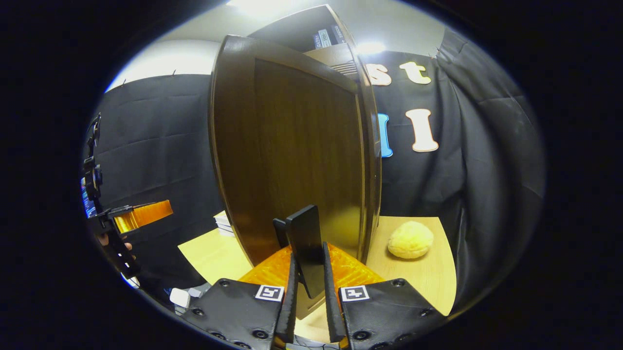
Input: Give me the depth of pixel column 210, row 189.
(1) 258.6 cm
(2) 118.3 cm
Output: 2
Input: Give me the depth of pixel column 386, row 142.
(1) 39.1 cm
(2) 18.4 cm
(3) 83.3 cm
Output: 3
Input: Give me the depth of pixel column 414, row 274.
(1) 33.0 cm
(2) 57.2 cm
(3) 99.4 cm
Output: 1
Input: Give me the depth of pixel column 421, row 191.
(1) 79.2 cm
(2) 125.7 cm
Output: 1
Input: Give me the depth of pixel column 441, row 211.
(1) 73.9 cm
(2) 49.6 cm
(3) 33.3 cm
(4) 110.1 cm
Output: 1
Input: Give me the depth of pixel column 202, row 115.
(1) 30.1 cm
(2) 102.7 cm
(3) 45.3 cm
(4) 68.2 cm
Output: 2
